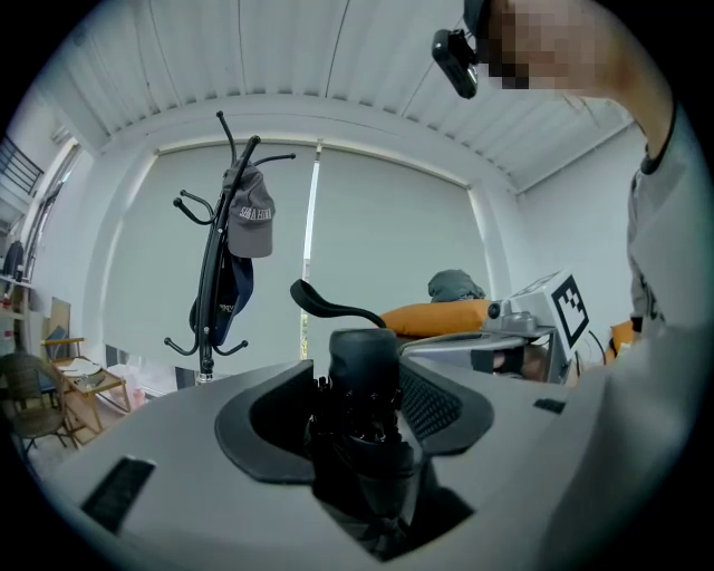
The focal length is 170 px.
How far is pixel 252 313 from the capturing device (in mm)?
882

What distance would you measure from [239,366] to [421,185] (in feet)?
6.75

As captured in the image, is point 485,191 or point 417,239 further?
point 485,191

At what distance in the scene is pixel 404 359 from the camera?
0.09m

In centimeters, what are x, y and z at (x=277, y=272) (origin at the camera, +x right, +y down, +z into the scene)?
(-47.4, -6.1, 96.8)

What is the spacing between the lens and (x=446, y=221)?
1442 millimetres

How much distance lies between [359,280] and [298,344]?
1.791ft

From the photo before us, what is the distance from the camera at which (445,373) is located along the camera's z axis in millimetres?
65

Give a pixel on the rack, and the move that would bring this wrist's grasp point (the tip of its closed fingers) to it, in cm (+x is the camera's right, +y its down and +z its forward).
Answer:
(210,300), offset (-34.8, -1.1, 21.2)

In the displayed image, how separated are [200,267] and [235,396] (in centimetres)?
123.4

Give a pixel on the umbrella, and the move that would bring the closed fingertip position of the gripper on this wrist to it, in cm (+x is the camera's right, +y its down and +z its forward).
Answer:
(365, 356), offset (-0.3, -1.5, -2.6)

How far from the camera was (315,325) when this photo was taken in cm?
95.6

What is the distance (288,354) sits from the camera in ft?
2.93

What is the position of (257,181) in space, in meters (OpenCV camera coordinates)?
(-0.236, -0.246, 0.336)

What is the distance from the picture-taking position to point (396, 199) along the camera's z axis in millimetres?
1326

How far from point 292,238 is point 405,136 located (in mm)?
1467

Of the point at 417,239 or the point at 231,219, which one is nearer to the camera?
the point at 231,219

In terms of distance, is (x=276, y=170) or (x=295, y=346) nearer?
(x=295, y=346)

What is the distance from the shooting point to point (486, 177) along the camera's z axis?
1.58 m
